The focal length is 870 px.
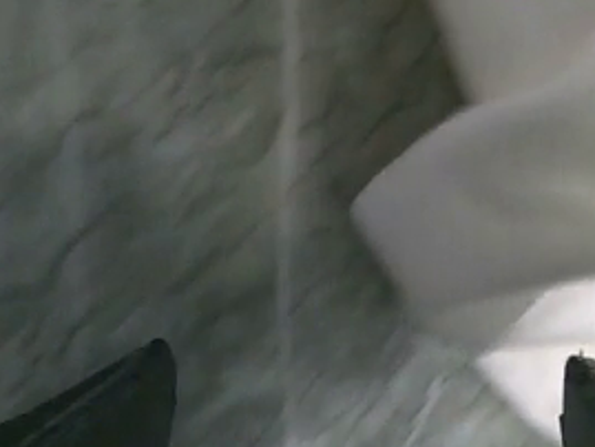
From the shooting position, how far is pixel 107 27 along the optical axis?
0.145 m

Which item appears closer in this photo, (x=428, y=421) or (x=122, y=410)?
(x=122, y=410)

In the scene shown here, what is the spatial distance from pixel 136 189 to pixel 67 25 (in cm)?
2.8

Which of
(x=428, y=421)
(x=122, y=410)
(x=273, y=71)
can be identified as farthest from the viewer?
(x=428, y=421)

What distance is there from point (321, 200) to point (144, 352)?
0.047 meters

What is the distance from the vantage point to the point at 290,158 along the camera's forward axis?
0.544 ft

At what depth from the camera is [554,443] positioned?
8.54 inches

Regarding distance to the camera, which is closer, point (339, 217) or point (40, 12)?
point (40, 12)

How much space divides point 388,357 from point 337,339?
0.048 ft

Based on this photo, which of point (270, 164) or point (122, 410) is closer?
point (122, 410)

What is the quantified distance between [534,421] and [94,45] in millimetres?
135

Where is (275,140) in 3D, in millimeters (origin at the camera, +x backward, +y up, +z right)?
(-164, 15, -4)

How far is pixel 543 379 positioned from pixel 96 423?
0.124 m

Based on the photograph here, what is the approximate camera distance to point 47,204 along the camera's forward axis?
144mm

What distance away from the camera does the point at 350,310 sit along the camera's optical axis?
178mm

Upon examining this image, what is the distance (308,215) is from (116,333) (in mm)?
42

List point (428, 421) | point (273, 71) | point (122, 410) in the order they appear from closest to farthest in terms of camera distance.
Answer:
1. point (122, 410)
2. point (273, 71)
3. point (428, 421)

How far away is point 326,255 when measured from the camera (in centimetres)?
17.3

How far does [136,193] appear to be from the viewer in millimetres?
151

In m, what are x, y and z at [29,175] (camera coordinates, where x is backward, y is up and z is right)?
(-0.142, 0.007, -0.042)

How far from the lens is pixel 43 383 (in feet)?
0.483

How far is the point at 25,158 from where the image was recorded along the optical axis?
0.464 feet

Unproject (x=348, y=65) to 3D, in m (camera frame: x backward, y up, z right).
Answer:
(-0.170, 0.031, 0.010)
